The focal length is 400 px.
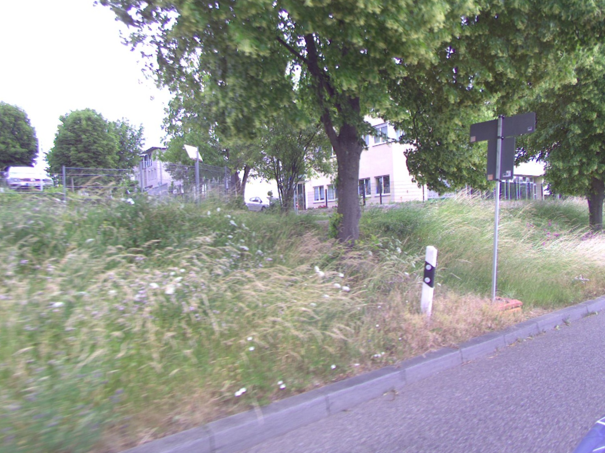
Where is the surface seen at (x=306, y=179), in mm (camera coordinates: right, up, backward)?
(179, 2321, -20445)

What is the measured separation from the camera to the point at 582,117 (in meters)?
14.6

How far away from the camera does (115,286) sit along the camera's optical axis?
5.22m

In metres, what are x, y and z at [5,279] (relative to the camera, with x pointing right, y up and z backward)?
(-3.59, -0.61, -4.73)

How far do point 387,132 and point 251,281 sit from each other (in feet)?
10.6

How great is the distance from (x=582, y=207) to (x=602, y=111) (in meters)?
7.93

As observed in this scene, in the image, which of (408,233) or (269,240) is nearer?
(269,240)

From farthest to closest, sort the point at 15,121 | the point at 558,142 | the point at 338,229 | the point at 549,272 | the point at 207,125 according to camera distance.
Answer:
1. the point at 15,121
2. the point at 558,142
3. the point at 549,272
4. the point at 338,229
5. the point at 207,125

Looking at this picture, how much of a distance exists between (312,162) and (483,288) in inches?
385

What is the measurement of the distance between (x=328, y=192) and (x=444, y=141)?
88.2 ft

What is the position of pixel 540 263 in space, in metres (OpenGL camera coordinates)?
(5.11, -0.77, -8.90)

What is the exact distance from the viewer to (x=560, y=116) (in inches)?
641

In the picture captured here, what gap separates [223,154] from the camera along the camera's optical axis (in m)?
23.8

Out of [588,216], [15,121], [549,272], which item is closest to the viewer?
[549,272]

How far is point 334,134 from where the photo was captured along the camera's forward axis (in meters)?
7.51

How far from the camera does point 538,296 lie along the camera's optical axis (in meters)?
6.99

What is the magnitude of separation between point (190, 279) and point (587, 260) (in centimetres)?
802

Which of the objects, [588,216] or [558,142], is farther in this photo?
[588,216]

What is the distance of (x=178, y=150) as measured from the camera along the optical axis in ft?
73.2

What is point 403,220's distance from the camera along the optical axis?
1156 centimetres

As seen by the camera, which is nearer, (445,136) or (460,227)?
(445,136)

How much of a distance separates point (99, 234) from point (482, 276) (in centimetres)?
711

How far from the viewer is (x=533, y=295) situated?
6888 mm
